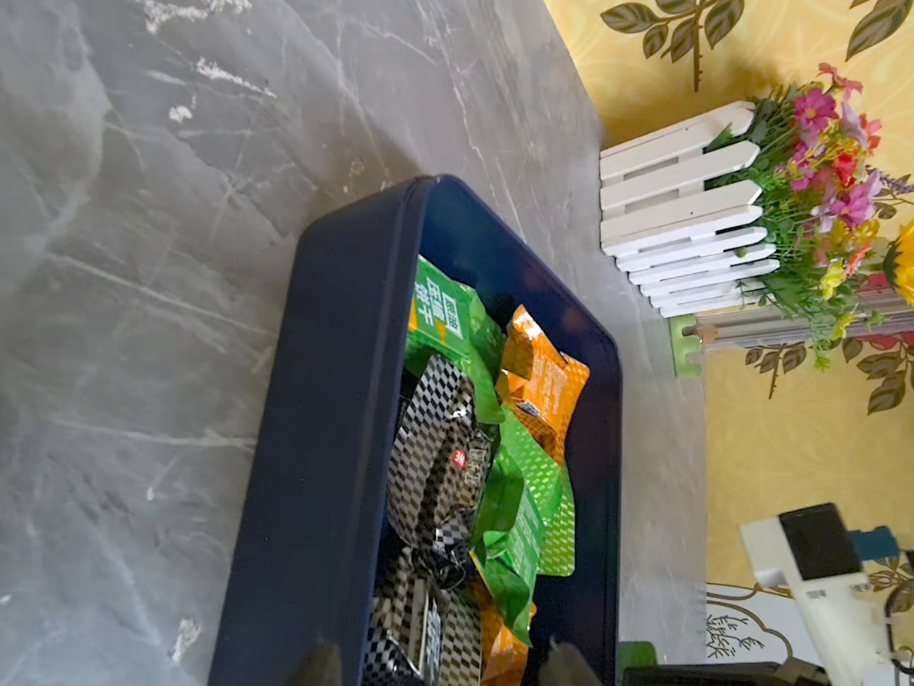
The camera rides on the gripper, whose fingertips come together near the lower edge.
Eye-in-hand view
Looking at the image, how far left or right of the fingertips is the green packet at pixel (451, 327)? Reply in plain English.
Laterally, the green packet at pixel (451, 327) lies away from the gripper tips by 0.009 m right.

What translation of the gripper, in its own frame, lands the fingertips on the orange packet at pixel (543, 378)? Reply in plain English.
The hand-frame displacement from the fingertips to the orange packet at pixel (543, 378) is 0.057 m right, 0.029 m down and 0.173 m forward.

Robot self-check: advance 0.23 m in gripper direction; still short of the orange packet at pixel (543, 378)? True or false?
false

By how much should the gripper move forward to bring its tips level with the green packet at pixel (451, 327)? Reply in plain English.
The forward distance from the fingertips along the approach axis to the green packet at pixel (451, 327) is 0.145 m.

